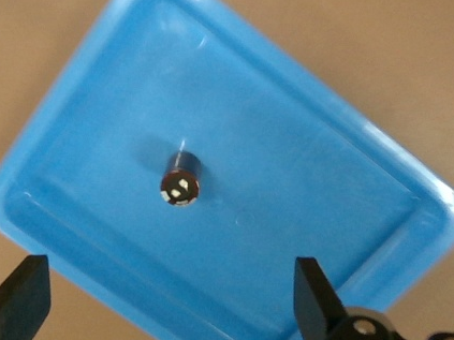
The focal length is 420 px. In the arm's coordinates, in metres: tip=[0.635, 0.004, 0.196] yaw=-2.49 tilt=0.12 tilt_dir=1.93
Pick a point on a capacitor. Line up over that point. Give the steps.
Capacitor: pixel (178, 185)
Going straight down, the gripper lands at: (193, 148)
Offset right in the picture: about -0.009 m
Offset up in the picture: about -0.016 m
Picture right, in the arm's axes = (cos(yaw), sin(yaw)) = (cos(-2.49), sin(-2.49)) = (-0.795, -0.606)
Picture up, in the arm's axes = (-sin(yaw), cos(yaw)) = (0.606, -0.795)
Move = offset right * picture right + offset up * picture up = -0.009 * (-0.795, -0.606) + (-0.016) * (0.606, -0.795) = (-0.003, 0.018) m
Goal = tip + move = (0.635, 0.004) + (-0.003, 0.018) = (0.632, 0.022) m
Length of the move = sqrt((-0.003)^2 + 0.018^2) = 0.018 m
Lined up before the move (within 0.02 m)? 0.018 < 0.02, so yes
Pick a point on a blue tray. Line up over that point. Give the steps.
Blue tray: pixel (171, 74)
Going straight down, the gripper lands at: (193, 148)
Offset right in the picture: about -0.016 m
Offset up in the picture: about 0.064 m
Picture right, in the arm's axes = (cos(yaw), sin(yaw)) = (cos(-2.49), sin(-2.49)) = (-0.795, -0.606)
Picture up, in the arm's axes = (-sin(yaw), cos(yaw)) = (0.606, -0.795)
Move = offset right * picture right + offset up * picture up = -0.016 * (-0.795, -0.606) + 0.064 * (0.606, -0.795) = (0.052, -0.041) m
Goal = tip + move = (0.635, 0.004) + (0.052, -0.041) = (0.687, -0.037) m
Length of the move = sqrt(0.052^2 + (-0.041)^2) = 0.066 m
Lined up before the move (within 0.02 m)? 0.066 >= 0.02, so no
